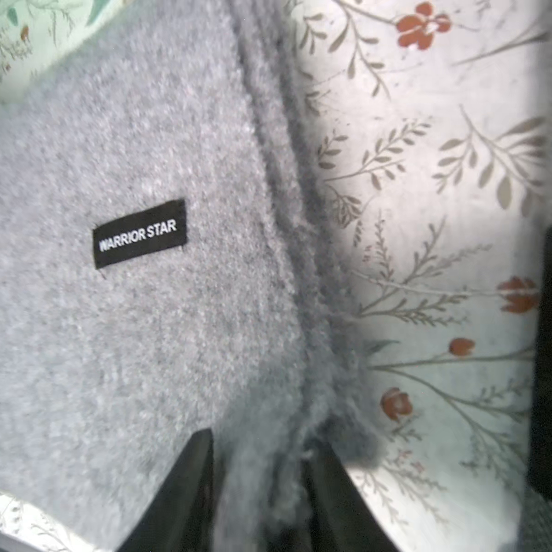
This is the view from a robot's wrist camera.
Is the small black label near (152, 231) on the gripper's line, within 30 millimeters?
no

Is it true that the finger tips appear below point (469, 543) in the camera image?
no

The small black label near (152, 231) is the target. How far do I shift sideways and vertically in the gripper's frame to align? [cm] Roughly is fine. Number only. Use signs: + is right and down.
-5, -4

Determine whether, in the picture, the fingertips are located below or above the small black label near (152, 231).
below

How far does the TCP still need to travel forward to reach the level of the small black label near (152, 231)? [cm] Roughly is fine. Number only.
6

